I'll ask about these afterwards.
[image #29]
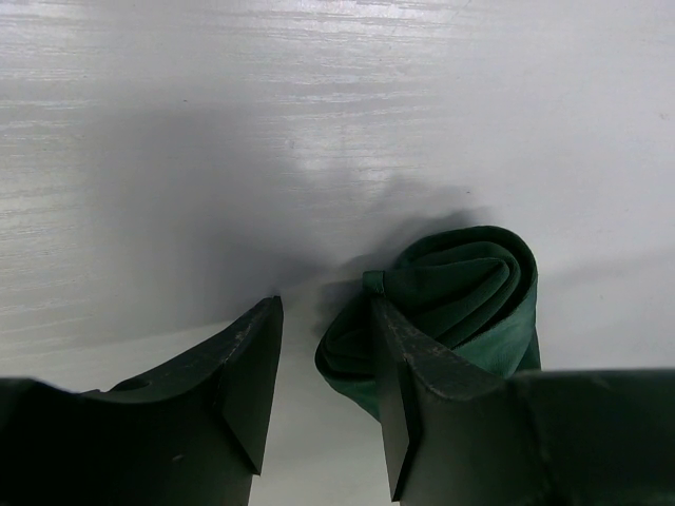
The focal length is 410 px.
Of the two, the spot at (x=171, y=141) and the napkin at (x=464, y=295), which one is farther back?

The napkin at (x=464, y=295).

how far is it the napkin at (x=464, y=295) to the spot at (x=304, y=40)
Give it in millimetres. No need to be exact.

100 mm.

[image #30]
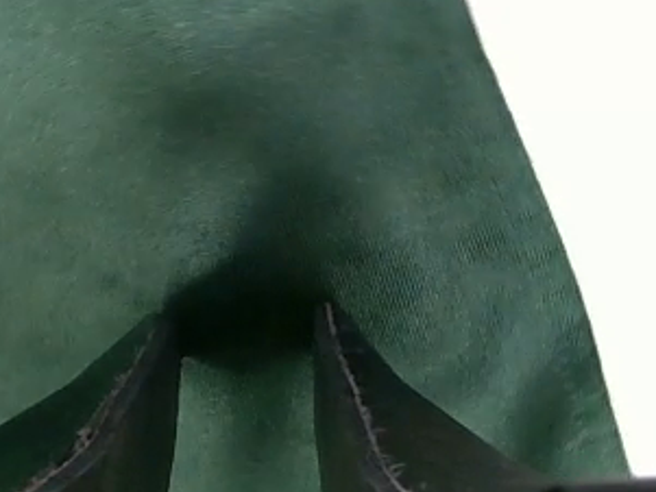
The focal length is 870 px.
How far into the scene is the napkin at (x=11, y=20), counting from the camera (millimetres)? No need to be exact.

128 mm.

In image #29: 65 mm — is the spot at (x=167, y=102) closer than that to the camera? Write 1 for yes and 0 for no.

0

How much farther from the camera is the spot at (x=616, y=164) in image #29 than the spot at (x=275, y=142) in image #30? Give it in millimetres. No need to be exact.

41 mm.

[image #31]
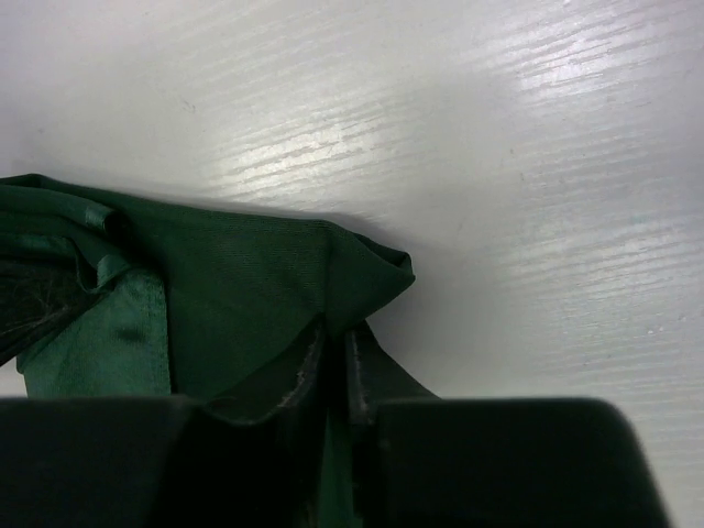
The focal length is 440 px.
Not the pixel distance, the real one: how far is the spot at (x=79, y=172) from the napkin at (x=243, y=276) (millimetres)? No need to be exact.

75 mm.

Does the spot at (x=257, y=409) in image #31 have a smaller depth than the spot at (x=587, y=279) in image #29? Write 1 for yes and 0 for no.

1

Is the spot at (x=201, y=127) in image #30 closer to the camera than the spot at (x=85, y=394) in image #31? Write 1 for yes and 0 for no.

1

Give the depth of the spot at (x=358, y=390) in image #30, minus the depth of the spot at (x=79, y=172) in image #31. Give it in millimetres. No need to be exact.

-53 mm.

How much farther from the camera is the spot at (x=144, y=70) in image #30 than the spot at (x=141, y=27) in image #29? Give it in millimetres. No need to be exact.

38 mm.

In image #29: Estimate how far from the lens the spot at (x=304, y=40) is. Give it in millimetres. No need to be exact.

105 mm.

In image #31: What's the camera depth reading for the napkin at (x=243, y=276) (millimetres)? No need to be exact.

147 mm.

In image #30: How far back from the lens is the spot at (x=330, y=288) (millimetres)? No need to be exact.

147 mm.

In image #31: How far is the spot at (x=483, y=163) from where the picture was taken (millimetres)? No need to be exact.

127 mm.

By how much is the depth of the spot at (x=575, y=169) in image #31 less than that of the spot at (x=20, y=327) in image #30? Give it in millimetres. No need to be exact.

27 mm.

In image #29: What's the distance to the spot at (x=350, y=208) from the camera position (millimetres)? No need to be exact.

139 mm.

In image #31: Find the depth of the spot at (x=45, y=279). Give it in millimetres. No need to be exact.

144 mm.

